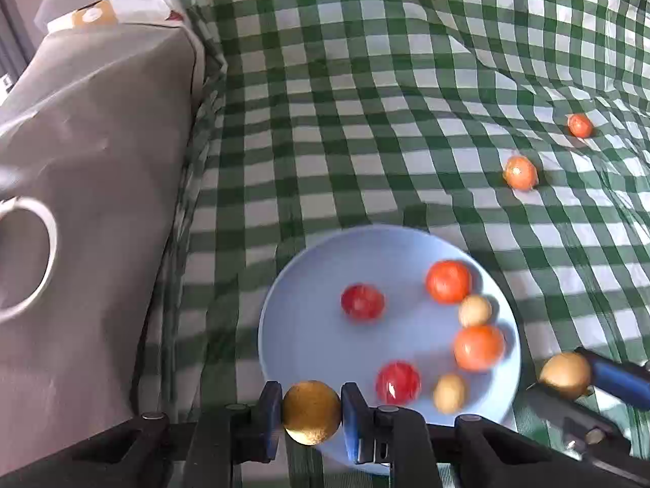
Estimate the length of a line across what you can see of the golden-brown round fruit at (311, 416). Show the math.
True size ≈ 2.4 cm
Opposite edges: (311, 380), (311, 445)
Size in the image = 445 - 380 = 65 px
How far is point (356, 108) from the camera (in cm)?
44.4
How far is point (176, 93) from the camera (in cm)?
33.9
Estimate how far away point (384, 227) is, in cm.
31.2
